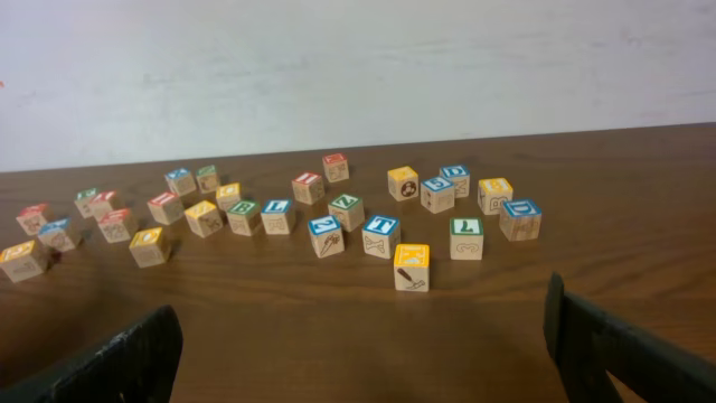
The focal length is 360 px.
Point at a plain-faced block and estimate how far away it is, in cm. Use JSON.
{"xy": [520, 214], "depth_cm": 35.5}
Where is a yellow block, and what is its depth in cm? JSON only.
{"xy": [411, 253], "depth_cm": 32.4}
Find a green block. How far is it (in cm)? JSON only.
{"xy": [244, 206], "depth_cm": 42.9}
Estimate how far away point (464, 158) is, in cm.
53.6
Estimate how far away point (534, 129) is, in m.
0.578
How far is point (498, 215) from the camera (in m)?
0.405
